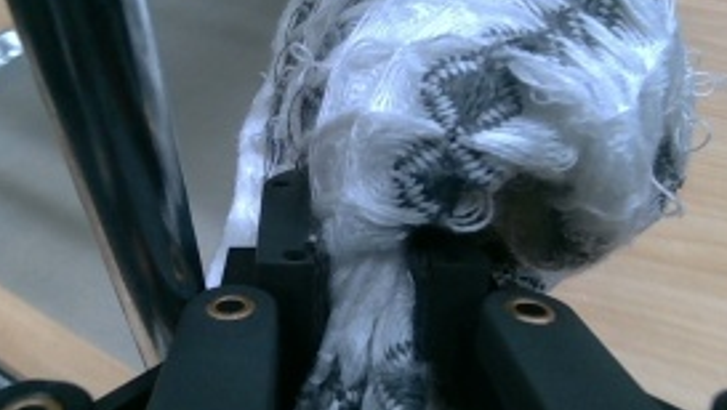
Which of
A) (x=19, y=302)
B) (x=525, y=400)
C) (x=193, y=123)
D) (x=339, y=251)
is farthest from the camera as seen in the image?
(x=193, y=123)

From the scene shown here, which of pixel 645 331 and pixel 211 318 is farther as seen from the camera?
pixel 645 331

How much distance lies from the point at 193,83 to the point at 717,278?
0.814 ft

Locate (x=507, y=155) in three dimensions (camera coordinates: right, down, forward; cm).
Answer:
(1.8, -0.6, 7.7)

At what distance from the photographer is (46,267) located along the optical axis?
207 millimetres

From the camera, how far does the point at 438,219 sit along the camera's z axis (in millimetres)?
81

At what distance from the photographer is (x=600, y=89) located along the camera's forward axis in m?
0.078

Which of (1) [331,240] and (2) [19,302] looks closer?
(1) [331,240]

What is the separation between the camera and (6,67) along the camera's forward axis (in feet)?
0.974

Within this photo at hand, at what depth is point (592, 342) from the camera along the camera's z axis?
7.1 centimetres

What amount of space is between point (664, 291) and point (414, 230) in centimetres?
17.7

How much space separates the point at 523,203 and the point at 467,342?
0.022m

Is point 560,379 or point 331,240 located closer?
point 560,379

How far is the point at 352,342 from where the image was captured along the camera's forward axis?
82 mm

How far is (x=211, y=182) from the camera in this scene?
24.6cm

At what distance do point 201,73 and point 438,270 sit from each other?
26.0 cm

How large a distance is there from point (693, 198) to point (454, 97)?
0.738 feet

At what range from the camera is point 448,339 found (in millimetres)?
81

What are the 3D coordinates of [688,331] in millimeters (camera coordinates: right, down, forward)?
(111, 44, 213)

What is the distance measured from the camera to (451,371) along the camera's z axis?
8.2cm

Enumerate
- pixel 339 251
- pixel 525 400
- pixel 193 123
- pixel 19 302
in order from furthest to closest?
pixel 193 123
pixel 19 302
pixel 339 251
pixel 525 400

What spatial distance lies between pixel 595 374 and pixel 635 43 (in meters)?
0.045

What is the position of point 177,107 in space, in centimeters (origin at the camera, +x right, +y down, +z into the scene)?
(-9.4, -4.9, 28.2)
